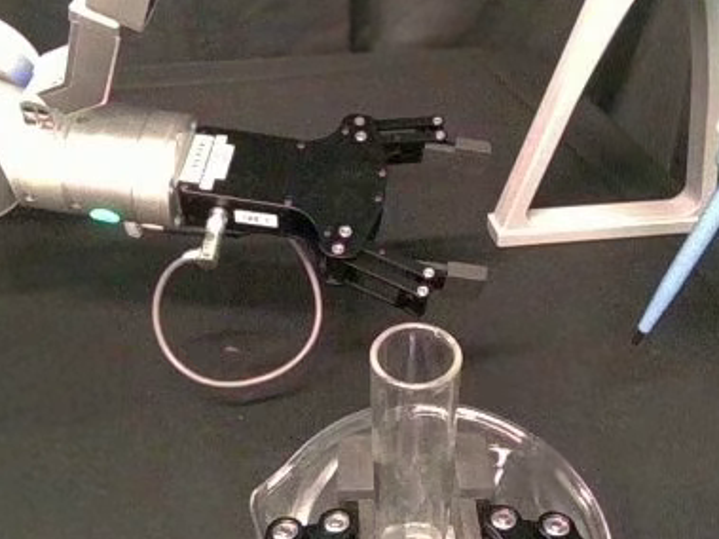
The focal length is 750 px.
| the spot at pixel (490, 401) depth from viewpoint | 412 millimetres |
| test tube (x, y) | (414, 414) |
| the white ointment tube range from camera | no white ointment tube visible |
